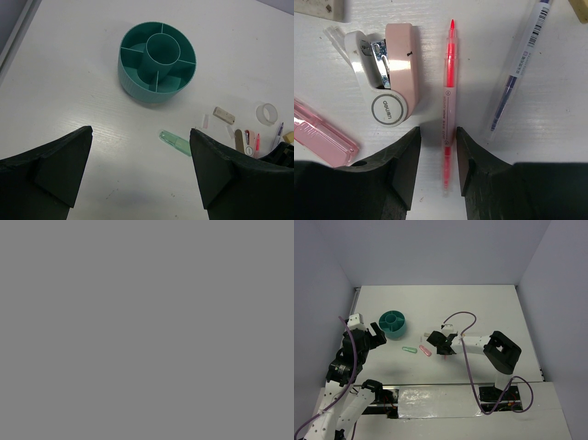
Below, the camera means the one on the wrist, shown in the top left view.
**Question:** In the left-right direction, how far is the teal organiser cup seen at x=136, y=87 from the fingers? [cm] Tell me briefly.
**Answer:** About 1.5 cm to the left, I think.

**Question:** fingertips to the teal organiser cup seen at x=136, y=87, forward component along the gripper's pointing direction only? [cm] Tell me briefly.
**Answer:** Around 15.6 cm forward.

